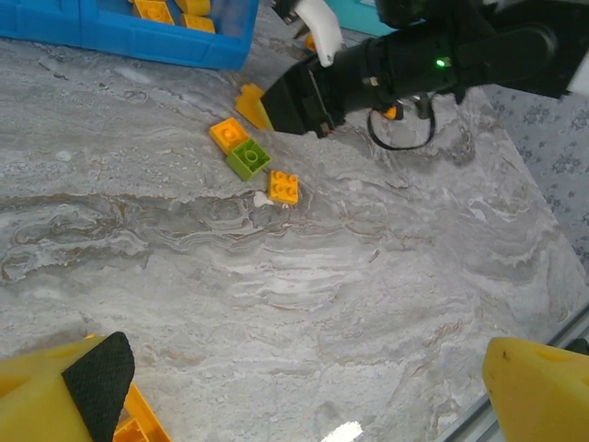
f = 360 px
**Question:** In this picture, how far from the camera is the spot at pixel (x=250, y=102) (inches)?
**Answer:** About 15 in.

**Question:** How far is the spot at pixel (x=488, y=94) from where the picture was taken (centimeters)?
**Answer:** About 73 cm.

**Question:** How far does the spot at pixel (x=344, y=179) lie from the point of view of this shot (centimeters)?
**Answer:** About 45 cm.

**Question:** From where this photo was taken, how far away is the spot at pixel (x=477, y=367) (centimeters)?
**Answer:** About 43 cm.

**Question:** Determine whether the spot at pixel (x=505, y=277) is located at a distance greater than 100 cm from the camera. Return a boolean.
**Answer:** False

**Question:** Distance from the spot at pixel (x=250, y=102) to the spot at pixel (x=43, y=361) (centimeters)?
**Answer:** About 36 cm.

